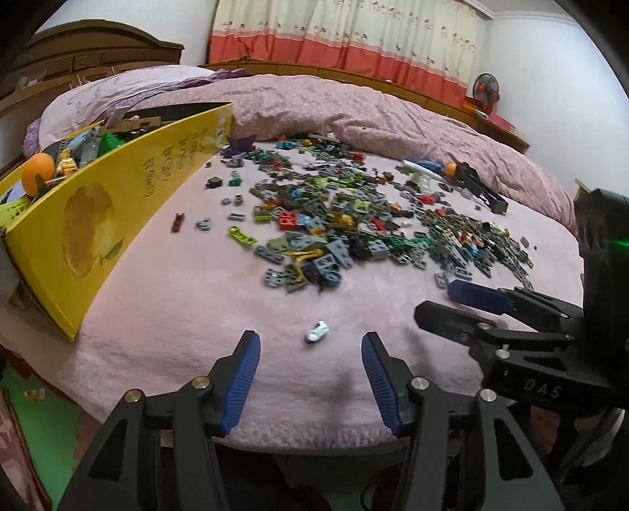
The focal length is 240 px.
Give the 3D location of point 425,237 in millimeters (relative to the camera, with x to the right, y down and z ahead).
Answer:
(125, -37, 238)

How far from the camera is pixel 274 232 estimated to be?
0.682ft

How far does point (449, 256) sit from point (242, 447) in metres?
0.239

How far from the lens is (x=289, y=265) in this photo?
17.7cm

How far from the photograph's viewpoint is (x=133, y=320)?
12.7 cm

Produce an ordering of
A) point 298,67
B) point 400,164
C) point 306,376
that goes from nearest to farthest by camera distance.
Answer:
point 306,376 < point 400,164 < point 298,67

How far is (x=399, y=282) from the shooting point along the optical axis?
18.7 centimetres

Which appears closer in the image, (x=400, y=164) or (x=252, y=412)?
(x=252, y=412)

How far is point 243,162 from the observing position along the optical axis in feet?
1.130

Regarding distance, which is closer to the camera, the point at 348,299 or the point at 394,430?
the point at 394,430

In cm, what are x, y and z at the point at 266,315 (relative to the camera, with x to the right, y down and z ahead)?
(-2.7, 2.8, 14.7)

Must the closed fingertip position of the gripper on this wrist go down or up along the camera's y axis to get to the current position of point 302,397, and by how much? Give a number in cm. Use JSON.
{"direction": "down", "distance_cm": 3.1}

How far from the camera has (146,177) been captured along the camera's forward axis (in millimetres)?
179

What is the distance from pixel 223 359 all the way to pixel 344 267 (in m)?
0.125

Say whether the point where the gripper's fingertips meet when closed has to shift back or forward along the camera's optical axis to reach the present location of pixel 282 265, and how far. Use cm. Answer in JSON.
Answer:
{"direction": "forward", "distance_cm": 5.0}

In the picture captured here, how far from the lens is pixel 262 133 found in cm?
45.3

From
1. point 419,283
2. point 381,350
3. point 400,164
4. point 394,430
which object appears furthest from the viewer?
point 400,164

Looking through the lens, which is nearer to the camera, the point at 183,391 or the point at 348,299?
the point at 183,391

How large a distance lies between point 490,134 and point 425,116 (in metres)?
1.851

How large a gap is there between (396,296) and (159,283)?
0.580 ft

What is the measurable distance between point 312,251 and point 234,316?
76 millimetres

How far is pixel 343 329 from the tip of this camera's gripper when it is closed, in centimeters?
2.7

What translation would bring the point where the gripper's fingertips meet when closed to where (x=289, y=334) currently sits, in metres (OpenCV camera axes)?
(-0.012, 0.003, 0.009)

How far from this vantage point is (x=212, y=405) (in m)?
0.066

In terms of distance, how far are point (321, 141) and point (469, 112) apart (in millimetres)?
2346

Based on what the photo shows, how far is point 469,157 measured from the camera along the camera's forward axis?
51.2cm

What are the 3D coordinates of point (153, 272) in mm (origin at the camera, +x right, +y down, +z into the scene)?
(-119, 1, 157)
